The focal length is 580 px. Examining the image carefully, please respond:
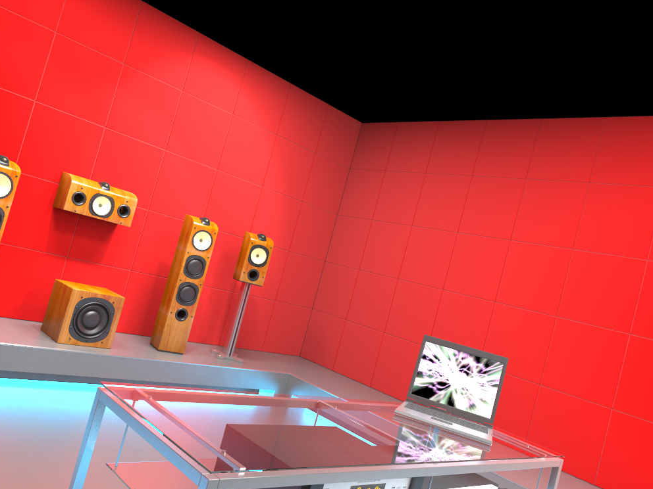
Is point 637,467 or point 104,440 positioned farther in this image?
point 637,467

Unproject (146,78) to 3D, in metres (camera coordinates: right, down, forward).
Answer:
(-1.38, -1.28, 4.50)

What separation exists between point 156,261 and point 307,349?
188cm

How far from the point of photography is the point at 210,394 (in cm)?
166

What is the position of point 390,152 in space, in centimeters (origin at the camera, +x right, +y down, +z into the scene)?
(62, -90, 570)

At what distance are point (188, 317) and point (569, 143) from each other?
316 cm

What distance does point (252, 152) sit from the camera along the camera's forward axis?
523 centimetres

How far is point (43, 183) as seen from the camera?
411 centimetres

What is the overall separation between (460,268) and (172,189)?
245cm

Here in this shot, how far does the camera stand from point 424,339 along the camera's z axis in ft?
7.75

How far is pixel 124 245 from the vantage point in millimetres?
4560

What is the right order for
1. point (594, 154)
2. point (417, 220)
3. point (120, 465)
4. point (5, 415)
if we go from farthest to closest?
point (417, 220) > point (594, 154) > point (5, 415) > point (120, 465)

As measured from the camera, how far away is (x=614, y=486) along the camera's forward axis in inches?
144

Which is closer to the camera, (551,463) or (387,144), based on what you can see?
(551,463)

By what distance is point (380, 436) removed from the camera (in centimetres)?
170

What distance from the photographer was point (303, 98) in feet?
18.2

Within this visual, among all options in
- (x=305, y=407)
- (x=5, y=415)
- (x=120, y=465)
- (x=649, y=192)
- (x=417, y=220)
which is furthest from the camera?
(x=417, y=220)

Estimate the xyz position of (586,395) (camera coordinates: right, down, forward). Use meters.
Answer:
(1.74, 1.01, 3.90)

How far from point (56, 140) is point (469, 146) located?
10.7 ft

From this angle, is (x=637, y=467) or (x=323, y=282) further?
(x=323, y=282)

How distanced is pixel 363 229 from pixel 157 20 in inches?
102

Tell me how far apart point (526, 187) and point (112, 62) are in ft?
10.7

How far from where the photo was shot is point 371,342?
17.4 feet
